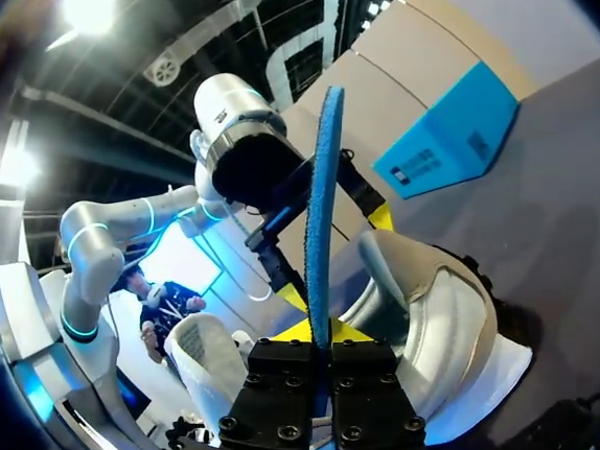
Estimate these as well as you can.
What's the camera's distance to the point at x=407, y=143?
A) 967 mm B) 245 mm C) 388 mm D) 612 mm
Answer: C
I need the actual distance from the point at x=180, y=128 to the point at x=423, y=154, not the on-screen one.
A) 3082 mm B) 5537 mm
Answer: B
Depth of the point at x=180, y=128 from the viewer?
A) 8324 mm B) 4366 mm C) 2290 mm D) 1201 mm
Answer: B
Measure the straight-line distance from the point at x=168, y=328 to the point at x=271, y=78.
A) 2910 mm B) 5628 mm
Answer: B
